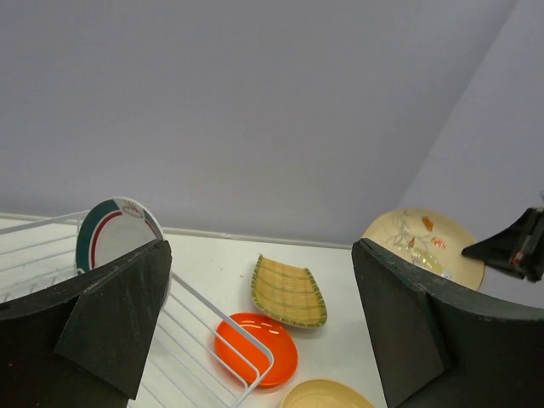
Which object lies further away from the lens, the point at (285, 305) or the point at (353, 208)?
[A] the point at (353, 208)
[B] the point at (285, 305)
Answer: [A] the point at (353, 208)
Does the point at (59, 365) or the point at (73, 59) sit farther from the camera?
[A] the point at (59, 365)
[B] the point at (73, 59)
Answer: [B] the point at (73, 59)
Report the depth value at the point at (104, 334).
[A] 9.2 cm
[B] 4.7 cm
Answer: [A] 9.2 cm
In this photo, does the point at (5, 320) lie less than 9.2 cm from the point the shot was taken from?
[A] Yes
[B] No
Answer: [A] Yes
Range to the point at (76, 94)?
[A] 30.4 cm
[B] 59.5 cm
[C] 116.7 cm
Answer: [B] 59.5 cm
